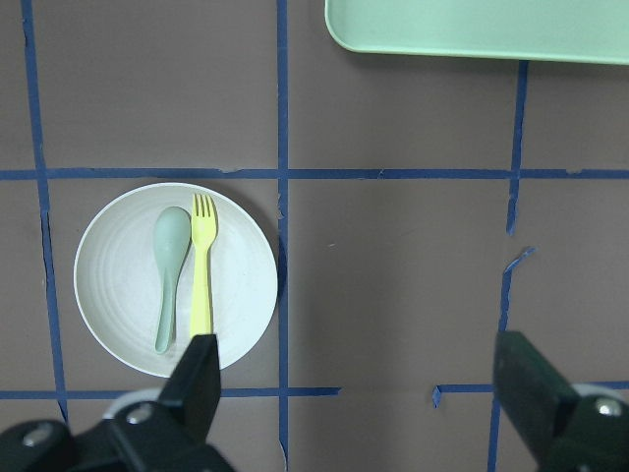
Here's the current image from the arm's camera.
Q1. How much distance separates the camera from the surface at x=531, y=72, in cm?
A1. 45.2 cm

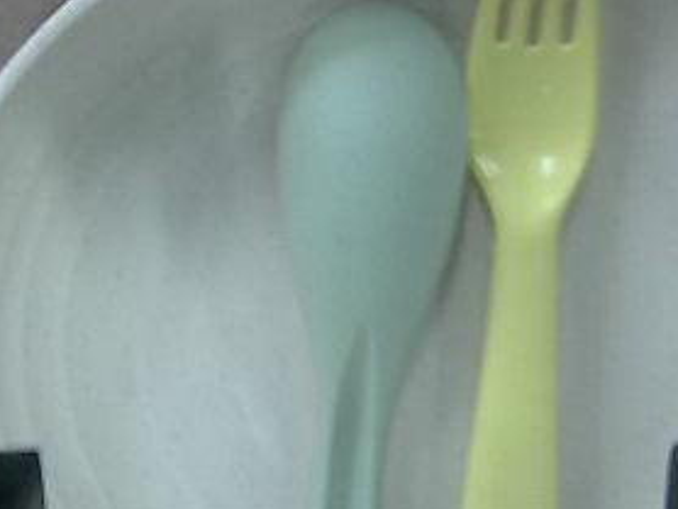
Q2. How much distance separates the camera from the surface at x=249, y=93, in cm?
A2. 22.2 cm

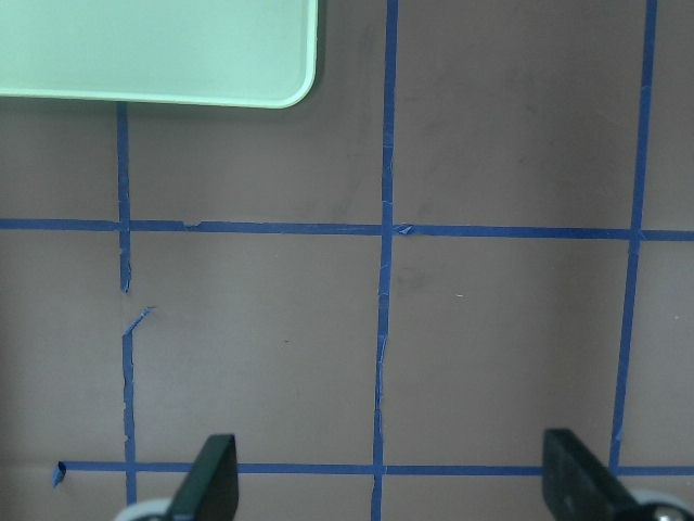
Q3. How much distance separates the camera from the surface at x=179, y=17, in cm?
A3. 44.1 cm

